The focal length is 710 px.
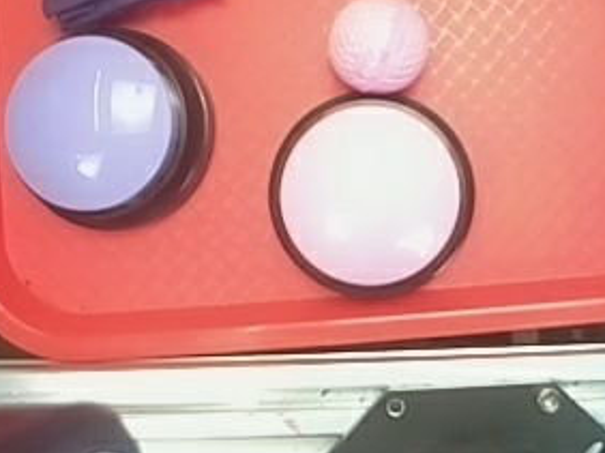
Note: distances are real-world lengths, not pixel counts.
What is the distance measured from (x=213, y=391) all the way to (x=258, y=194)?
83 millimetres

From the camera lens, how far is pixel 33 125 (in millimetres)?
290

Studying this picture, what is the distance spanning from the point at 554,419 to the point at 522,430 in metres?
0.013

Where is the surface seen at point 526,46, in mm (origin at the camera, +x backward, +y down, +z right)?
(-289, -77, 94)

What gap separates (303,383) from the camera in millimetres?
296

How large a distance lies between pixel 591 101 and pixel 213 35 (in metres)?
0.164

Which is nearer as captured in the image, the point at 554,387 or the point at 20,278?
the point at 554,387

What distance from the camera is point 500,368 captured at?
0.929ft

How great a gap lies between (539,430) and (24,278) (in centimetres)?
22.2

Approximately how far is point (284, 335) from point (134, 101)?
10.9cm

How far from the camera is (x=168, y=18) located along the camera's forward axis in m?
0.310

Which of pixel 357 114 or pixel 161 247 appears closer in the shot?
pixel 357 114

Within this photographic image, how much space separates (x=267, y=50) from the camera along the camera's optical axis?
0.999 feet

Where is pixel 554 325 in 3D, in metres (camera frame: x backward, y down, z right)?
(-0.279, 0.041, 0.101)

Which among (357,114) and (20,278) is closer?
(357,114)

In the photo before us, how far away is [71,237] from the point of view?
1.037ft

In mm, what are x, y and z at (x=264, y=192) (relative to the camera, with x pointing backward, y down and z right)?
(-304, -14, -16)

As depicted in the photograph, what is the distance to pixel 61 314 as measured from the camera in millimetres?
315

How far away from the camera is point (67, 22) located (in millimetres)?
305

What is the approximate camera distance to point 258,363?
29.9cm

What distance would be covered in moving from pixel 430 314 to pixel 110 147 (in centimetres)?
14.2
